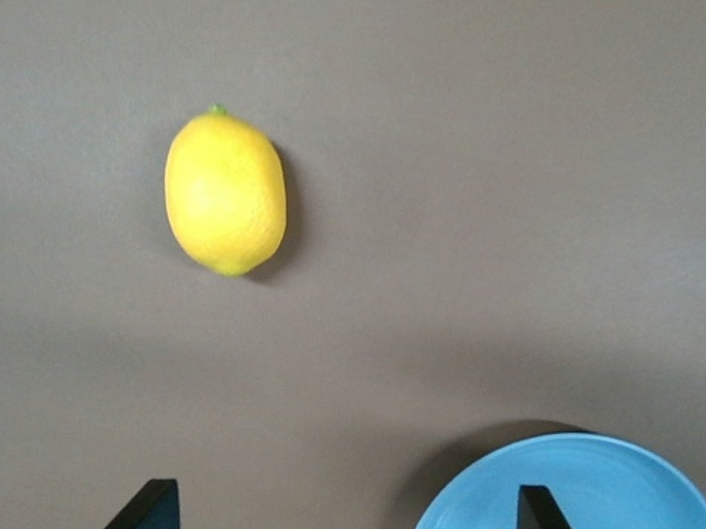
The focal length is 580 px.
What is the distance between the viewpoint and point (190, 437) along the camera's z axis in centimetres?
35.0

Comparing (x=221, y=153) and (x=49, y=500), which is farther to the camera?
(x=49, y=500)

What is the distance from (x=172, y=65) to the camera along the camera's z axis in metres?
0.346

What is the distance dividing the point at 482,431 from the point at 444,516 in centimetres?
5.5

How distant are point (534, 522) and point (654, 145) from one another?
28.3 centimetres

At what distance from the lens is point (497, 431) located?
0.343m

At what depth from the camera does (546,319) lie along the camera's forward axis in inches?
13.41

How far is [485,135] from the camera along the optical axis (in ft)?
1.116

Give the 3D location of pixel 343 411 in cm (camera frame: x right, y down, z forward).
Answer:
(-0.6, 8.9, 34.6)

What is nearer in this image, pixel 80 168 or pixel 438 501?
pixel 438 501

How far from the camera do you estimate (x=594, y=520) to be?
1.097ft

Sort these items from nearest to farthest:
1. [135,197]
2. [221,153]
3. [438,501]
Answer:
[221,153] < [438,501] < [135,197]

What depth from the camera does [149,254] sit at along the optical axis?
1.144ft

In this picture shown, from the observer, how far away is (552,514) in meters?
0.127

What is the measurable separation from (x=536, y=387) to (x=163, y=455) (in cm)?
23.1

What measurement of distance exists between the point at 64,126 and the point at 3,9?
73 millimetres

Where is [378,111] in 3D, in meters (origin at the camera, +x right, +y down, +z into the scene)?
(0.016, -0.089, 0.342)
